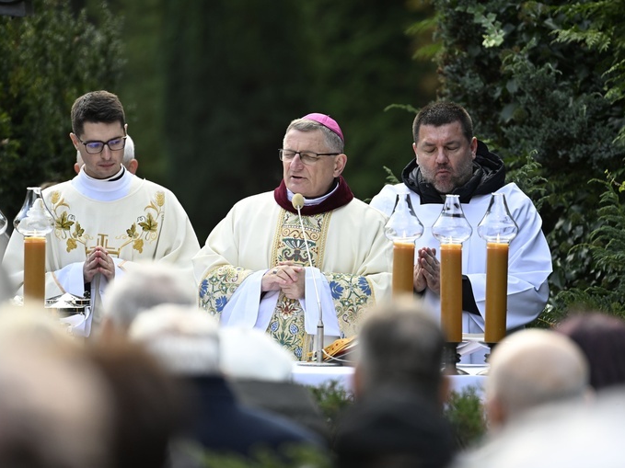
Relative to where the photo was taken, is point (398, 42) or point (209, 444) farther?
point (398, 42)

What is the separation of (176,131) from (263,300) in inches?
1092

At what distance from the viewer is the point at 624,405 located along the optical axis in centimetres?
656

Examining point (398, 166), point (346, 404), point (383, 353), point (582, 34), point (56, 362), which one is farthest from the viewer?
point (398, 166)

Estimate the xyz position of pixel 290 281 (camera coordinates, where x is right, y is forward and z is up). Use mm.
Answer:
(-103, 12172, -222)

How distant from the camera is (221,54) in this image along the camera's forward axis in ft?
131

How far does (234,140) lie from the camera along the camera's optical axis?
39466mm

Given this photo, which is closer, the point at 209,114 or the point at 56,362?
the point at 56,362

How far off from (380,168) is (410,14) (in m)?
2.57

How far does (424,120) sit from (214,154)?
85.0 ft

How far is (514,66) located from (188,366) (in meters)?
10.7

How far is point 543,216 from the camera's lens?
17536 mm

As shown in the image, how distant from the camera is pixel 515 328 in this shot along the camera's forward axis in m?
13.5

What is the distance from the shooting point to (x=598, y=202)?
632 inches

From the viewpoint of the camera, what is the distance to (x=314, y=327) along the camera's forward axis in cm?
1238

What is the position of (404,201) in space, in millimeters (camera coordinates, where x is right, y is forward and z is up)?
(376, 10704, 132)

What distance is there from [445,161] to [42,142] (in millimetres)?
9972

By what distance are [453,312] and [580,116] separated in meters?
6.54

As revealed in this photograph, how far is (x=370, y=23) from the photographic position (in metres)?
38.7

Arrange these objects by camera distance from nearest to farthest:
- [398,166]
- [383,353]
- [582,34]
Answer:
[383,353] → [582,34] → [398,166]

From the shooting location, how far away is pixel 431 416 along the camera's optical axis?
5751mm

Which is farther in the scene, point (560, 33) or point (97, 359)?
point (560, 33)

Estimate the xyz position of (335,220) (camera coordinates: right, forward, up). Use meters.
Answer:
(0.12, 13.31, 0.07)
